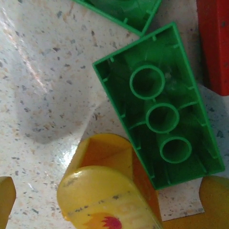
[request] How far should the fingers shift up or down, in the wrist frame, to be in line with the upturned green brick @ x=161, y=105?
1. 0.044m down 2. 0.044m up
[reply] 2
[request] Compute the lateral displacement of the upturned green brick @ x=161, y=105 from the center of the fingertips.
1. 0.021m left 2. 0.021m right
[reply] 2
